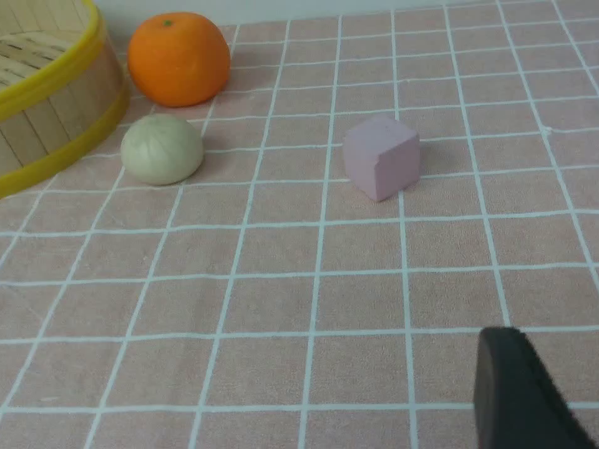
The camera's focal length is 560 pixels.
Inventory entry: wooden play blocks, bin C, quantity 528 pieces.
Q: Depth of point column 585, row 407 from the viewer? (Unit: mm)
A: 235
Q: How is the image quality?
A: Slightly soft, with dull, even lighting
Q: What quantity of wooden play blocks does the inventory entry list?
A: 528 pieces
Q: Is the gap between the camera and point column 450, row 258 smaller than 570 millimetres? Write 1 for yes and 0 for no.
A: 1
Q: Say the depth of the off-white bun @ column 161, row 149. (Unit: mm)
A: 376
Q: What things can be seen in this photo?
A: An orange, a pale round object, a pinkish-purple block, part of a yellow-rimmed container and a dark gripper part are on or above a grid-lined surface.
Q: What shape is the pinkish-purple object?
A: It is roughly a cube.
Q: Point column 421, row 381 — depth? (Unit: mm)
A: 256
